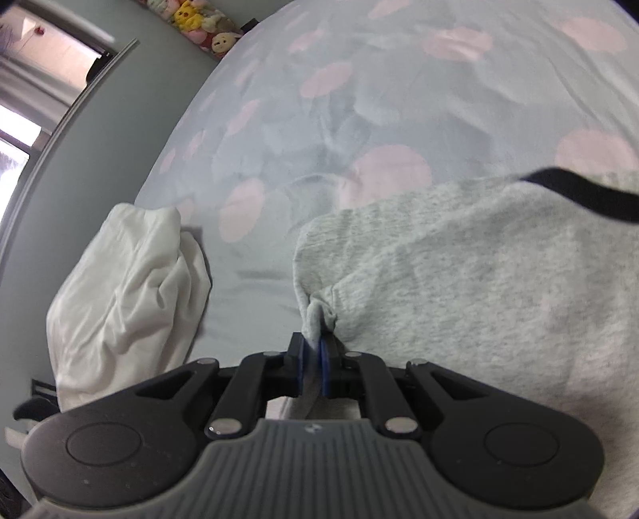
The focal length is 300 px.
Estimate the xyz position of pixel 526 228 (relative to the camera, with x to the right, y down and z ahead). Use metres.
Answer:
(0.078, -0.015, 0.091)

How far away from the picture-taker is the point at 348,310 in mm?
130

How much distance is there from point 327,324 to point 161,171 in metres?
0.609

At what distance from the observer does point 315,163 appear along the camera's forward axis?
23.8 centimetres

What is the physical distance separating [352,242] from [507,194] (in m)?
0.078

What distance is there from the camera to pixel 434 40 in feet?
0.687

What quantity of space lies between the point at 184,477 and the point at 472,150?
0.200 metres

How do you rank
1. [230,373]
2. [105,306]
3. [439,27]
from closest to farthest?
[230,373], [439,27], [105,306]

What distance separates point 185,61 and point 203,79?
0.174 meters

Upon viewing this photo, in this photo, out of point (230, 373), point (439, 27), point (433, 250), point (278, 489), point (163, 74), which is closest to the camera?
point (278, 489)

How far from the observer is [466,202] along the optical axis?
0.120m

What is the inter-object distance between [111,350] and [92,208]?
1.226m

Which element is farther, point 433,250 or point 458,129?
point 458,129

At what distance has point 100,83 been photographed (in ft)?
3.306

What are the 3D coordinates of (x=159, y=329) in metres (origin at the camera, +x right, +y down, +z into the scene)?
(-0.136, 0.053, 0.231)

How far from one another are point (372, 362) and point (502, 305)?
0.054 m

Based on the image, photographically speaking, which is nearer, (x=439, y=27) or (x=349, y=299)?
(x=349, y=299)

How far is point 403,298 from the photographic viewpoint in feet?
0.395

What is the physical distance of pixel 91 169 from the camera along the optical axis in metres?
1.054

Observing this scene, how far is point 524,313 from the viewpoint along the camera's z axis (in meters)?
0.089

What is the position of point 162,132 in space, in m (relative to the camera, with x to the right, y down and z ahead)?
(-0.814, -0.722, 1.324)

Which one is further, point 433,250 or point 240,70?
point 240,70

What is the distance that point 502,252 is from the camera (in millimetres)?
97
